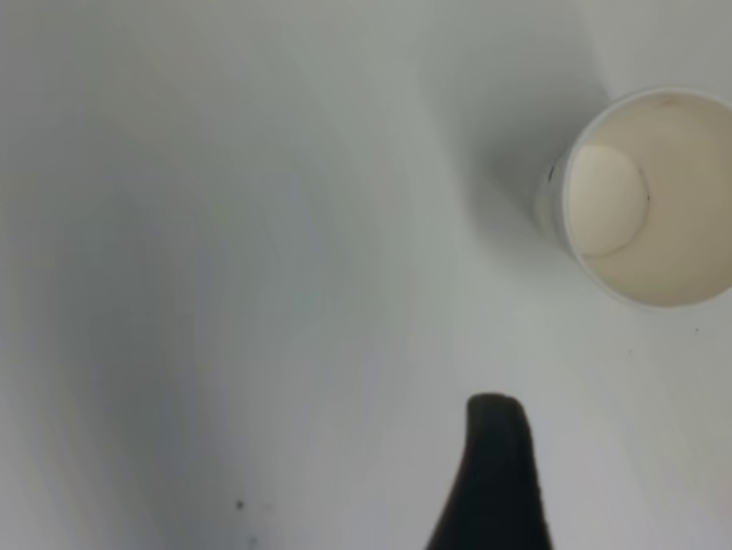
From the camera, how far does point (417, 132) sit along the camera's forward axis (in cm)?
47.1

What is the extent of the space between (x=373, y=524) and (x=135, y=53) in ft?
0.904

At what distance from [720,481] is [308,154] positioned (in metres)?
0.285

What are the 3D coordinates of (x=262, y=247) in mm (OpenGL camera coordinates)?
(-54, 14, -475)

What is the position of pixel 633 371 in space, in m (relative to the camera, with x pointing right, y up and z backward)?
(0.145, -0.052, -0.488)

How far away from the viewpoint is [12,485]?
1.585 ft

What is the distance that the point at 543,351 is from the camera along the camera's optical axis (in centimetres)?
48.5

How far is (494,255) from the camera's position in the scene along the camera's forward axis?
0.479m

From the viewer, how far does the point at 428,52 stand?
1.534 feet

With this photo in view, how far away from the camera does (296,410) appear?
0.484 metres

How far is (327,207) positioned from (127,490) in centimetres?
18.2

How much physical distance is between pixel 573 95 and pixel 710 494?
0.754 ft

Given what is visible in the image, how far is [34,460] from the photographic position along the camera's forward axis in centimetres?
48.2

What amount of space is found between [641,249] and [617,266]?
15 mm

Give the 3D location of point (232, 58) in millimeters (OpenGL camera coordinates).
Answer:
(-68, 111, -465)

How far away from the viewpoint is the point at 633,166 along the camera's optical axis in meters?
0.475

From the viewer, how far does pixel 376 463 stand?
488 mm

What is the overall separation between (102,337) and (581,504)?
0.886 ft
